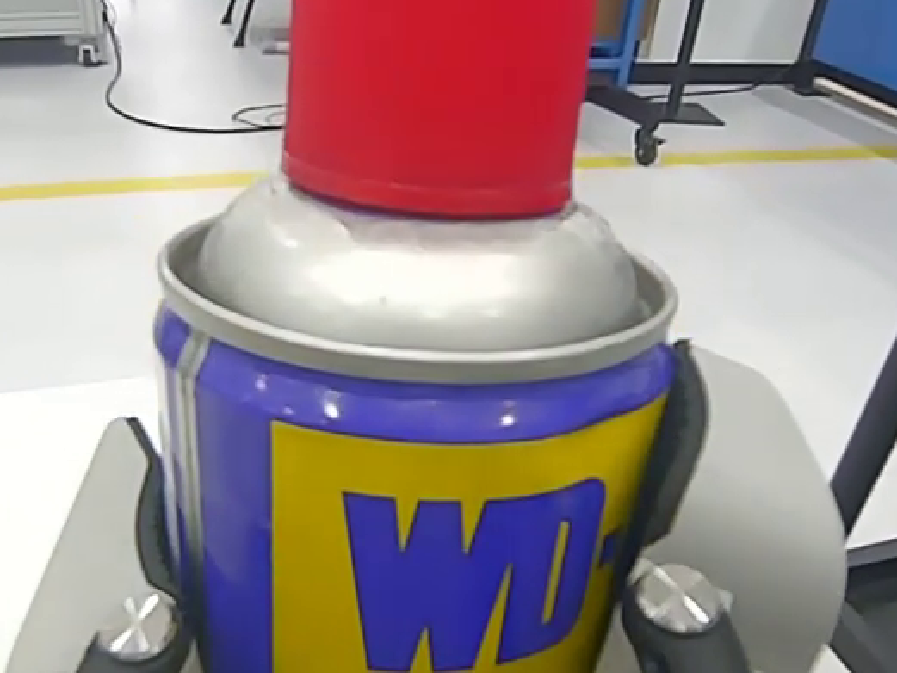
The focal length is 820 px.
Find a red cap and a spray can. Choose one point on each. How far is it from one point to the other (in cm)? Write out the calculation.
Red cap: at (443, 33), depth ≈ 7.6 cm
Spray can: at (414, 360), depth ≈ 7.6 cm
Offset in the image plane ≈ 3.1 cm
Depth offset = 7.6 - 7.6 = 0.0 cm
Straight-line distance = sqrt(offset in the image plane^2 + depth offset^2) = sqrt(3.1^2 + 0.0^2) = 3.1 cm
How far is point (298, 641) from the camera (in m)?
0.087
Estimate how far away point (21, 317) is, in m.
1.632
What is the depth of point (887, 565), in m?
0.582
